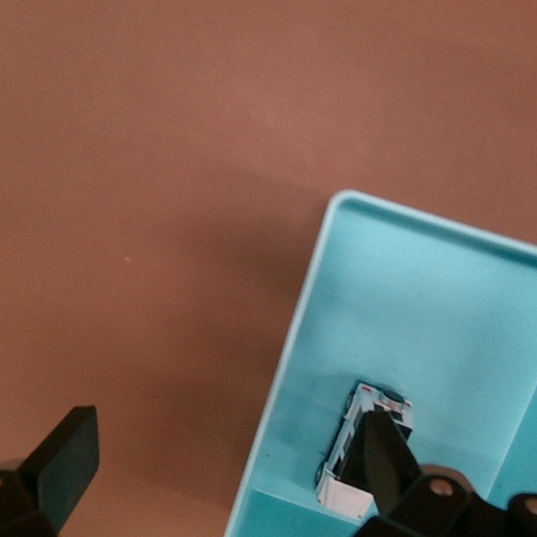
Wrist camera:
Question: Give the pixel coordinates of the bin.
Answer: (417, 313)

